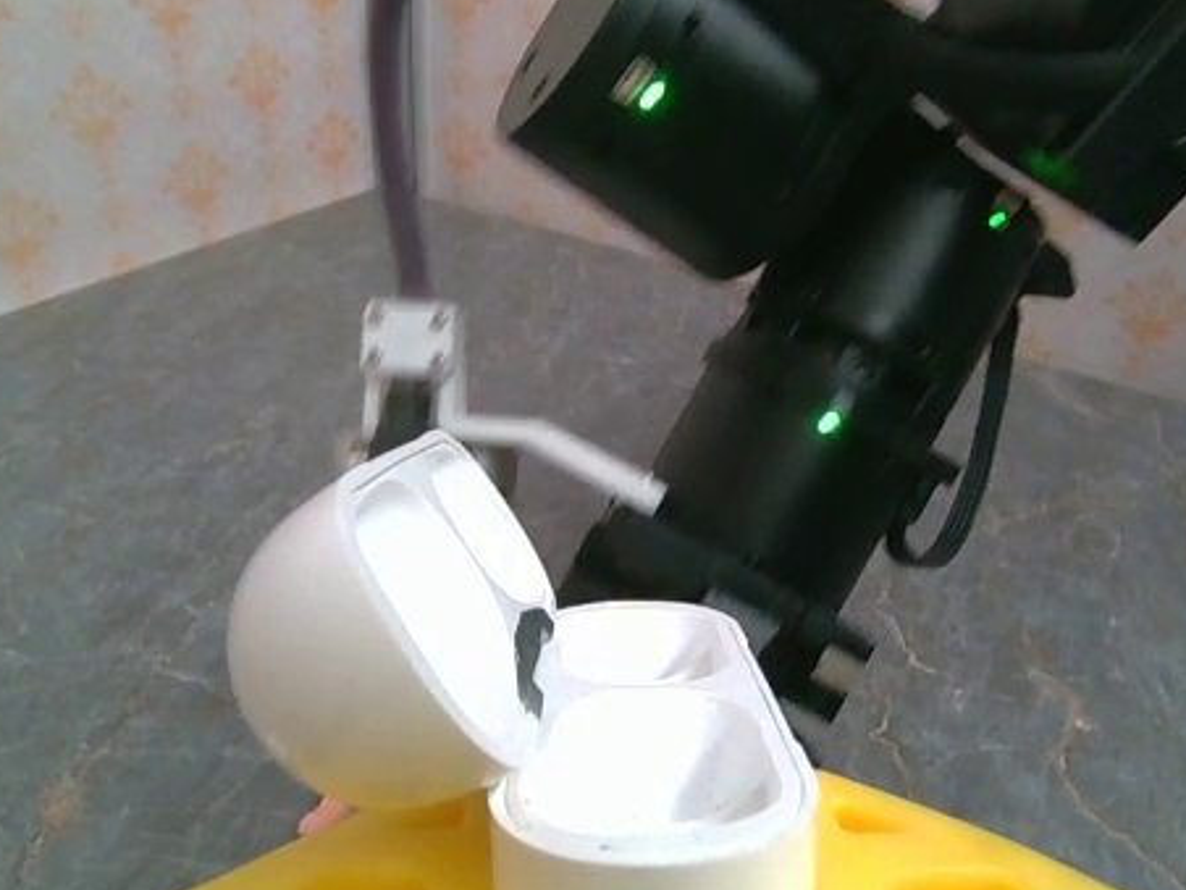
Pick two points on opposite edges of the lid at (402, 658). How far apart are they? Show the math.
Actual size ≈ 2.0 cm
Endpoints: (321, 495), (469, 791)
Size in the image = sqrt((469 - 321)^2 + (791 - 495)^2) = 331 px
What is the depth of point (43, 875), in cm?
30.3
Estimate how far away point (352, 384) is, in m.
0.578
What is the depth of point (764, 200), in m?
0.210
